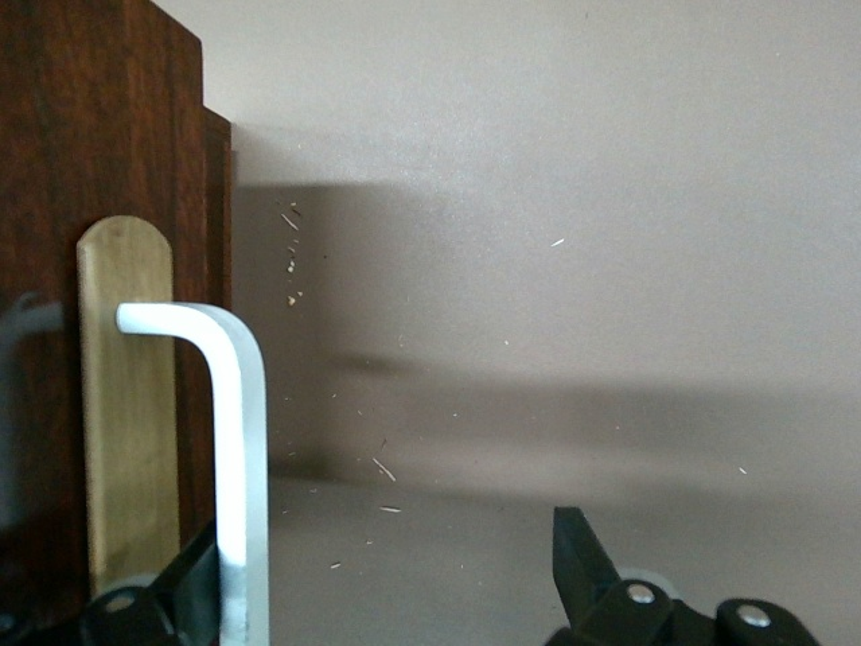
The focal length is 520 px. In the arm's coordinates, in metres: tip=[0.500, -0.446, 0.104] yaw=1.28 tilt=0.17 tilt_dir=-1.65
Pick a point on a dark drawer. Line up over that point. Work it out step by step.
Dark drawer: pixel (43, 175)
Spot straight below the gripper: (449, 422)
Gap right in the picture ≈ -0.071 m
Gap up in the picture ≈ 0.104 m
Picture right, in the arm's axes = (cos(yaw), sin(yaw)) = (cos(1.28), sin(1.28)) = (0.287, 0.958)
Picture up, in the arm's axes = (-sin(yaw), cos(yaw)) = (-0.958, 0.287)
Move = gap right * picture right + gap up * picture up = -0.071 * (0.287, 0.958) + 0.104 * (-0.958, 0.287) = (-0.120, -0.038) m
Target = tip + move = (0.500, -0.446) + (-0.120, -0.038) = (0.380, -0.484) m
Length of the move = sqrt((-0.120)^2 + (-0.038)^2) = 0.126 m
Already lined up (within 0.02 m)? 0.126 >= 0.02, so no
